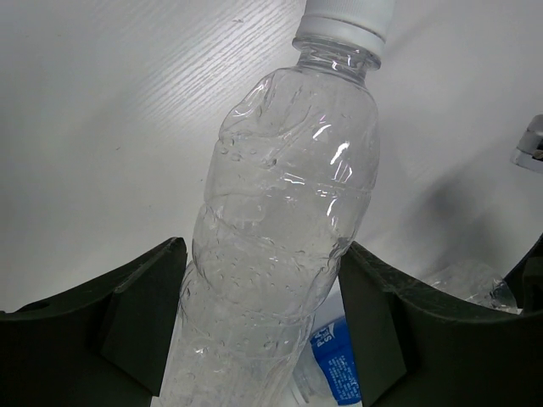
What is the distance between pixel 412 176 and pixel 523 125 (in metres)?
0.128

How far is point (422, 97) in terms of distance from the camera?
303 millimetres

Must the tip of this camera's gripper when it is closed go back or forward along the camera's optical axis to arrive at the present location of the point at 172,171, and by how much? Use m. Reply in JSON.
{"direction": "forward", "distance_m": 0.122}

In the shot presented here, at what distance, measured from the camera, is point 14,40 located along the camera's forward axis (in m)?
0.244

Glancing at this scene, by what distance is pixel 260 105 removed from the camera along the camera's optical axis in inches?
4.61

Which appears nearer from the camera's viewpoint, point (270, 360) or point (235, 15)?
point (270, 360)

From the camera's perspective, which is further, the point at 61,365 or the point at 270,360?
the point at 270,360

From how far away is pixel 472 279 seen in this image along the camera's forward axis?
1.078ft

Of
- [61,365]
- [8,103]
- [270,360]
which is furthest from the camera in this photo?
[8,103]

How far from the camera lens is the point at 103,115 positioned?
259mm

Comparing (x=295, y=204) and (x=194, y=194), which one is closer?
(x=295, y=204)

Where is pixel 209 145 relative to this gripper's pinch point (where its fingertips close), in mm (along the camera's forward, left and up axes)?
(125, 47, 68)

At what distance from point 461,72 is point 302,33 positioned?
266 mm

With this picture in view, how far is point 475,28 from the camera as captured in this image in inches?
12.03

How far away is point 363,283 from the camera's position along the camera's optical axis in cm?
10.7

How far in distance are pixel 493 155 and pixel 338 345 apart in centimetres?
23.5

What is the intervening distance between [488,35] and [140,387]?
0.386 metres

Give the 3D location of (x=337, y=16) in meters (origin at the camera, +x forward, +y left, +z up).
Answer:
(0.105, -0.020, 0.061)

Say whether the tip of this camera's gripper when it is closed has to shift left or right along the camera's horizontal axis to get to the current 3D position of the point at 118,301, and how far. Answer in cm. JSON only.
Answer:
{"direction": "left", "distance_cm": 3.4}

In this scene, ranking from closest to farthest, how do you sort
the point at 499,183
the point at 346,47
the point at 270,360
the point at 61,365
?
the point at 61,365 → the point at 346,47 → the point at 270,360 → the point at 499,183

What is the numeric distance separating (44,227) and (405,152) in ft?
1.028

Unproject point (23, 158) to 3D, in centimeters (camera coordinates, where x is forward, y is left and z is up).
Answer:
(25.2, 19.2, 3.8)

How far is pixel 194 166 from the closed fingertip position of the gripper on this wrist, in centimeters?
14.7

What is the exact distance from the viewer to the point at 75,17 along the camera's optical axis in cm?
24.9

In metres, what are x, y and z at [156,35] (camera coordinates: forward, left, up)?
(0.260, 0.093, 0.137)

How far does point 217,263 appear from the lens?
0.125 metres

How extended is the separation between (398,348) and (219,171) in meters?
0.082
